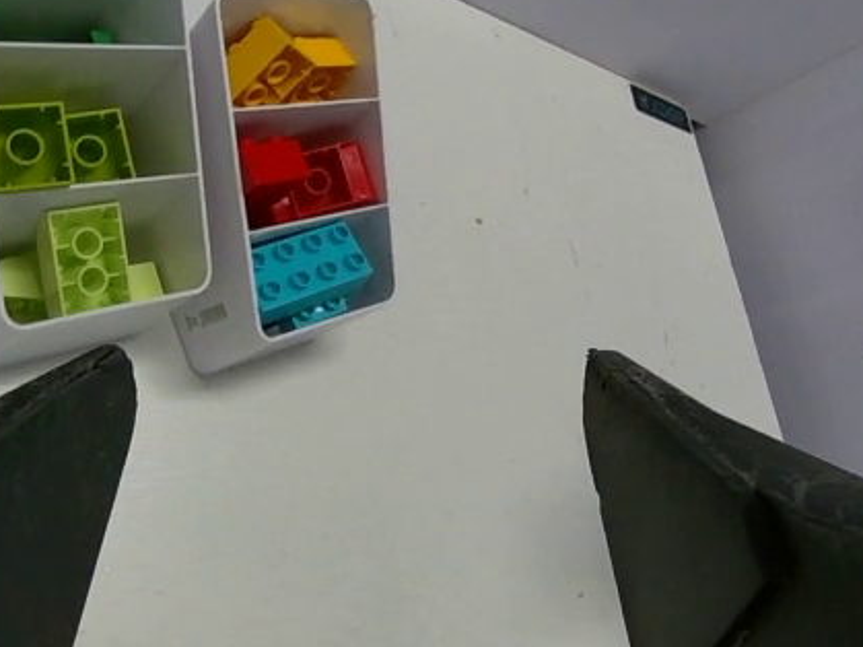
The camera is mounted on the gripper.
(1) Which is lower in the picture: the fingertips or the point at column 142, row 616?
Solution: The point at column 142, row 616.
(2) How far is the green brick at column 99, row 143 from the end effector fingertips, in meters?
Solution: 0.231 meters.
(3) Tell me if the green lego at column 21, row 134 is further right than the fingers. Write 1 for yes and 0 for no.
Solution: 0
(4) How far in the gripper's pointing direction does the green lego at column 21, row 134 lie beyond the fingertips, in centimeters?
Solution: 15.1 centimeters.
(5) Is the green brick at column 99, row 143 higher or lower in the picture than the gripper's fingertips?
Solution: Higher.
